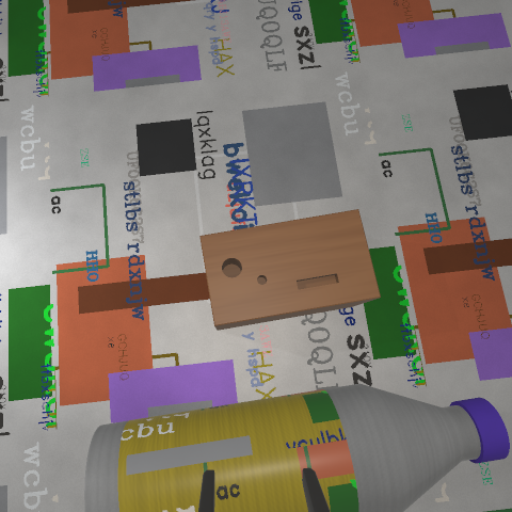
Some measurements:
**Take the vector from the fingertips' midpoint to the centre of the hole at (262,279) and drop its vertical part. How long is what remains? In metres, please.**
0.071

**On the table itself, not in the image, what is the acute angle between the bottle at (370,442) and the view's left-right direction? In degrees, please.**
10

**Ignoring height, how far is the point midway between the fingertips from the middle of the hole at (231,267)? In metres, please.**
0.077

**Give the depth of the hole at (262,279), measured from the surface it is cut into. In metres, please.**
0.007

